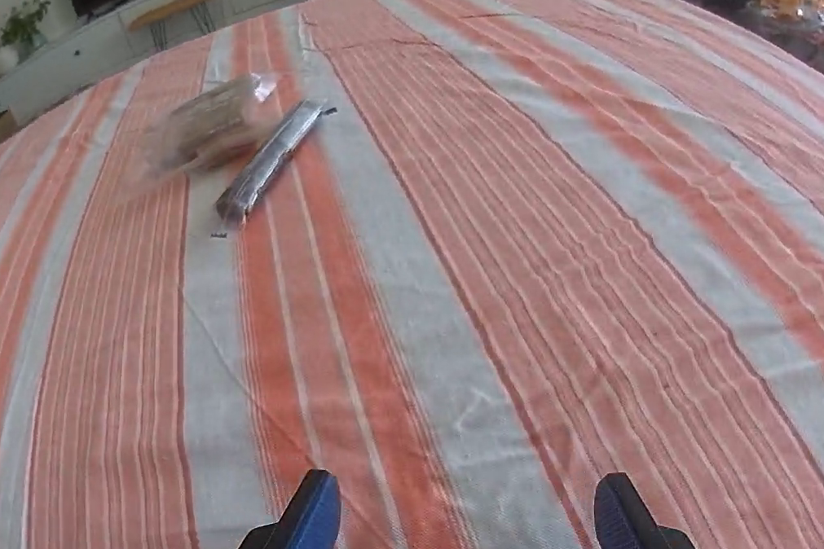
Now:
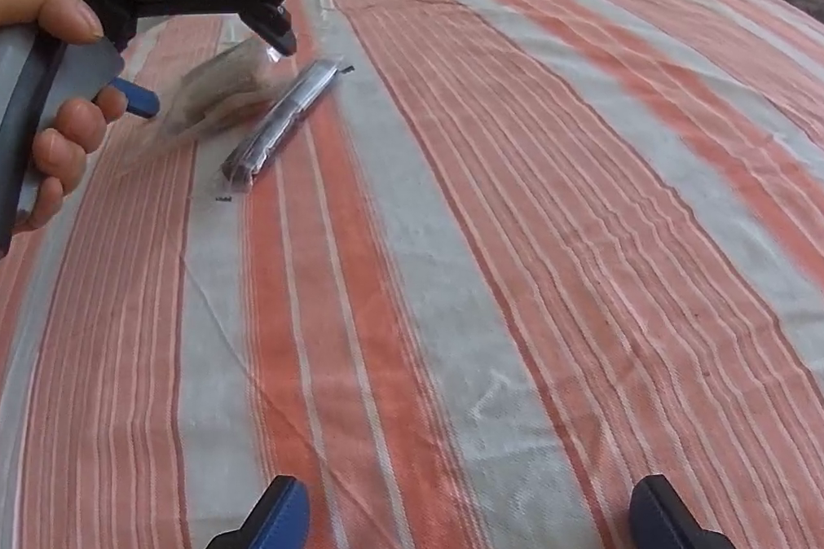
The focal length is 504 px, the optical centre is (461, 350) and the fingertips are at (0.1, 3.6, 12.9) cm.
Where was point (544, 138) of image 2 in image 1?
[515, 175]
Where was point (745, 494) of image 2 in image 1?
[707, 491]
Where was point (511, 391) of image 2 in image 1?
[490, 406]
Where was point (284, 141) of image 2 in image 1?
[273, 180]
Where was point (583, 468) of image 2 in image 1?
[555, 473]
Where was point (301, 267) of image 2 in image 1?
[294, 298]
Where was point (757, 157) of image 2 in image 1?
[714, 186]
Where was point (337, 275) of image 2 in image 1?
[329, 306]
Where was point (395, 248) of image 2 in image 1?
[381, 280]
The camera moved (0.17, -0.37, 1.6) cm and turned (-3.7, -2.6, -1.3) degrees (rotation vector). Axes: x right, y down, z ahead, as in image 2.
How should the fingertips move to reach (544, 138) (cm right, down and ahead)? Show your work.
In image 1: (515, 175)
Lens distortion: too large to triangulate
Estimated depth ≈ 19.9 cm
Right of the camera ≈ 3.5 cm
Down from the camera ≈ -9.1 cm
Offset = (right, down, depth) - fingertips = (3.5, -9.1, 19.9) - (0.1, 3.6, 12.9) = (3.4, -12.7, 7.0) cm
Would closing now pinch that exact spot? no
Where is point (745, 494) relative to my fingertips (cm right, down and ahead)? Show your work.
In image 1: (707, 491)
Lens distortion: too large to triangulate
Estimated depth ≈ 11.3 cm
Right of the camera ≈ 7.4 cm
Down from the camera ≈ 3.8 cm
Offset = (right, down, depth) - fingertips = (7.4, 3.8, 11.3) - (0.1, 3.6, 12.9) = (7.3, 0.2, -1.6) cm
Would closing now pinch that exact spot? no
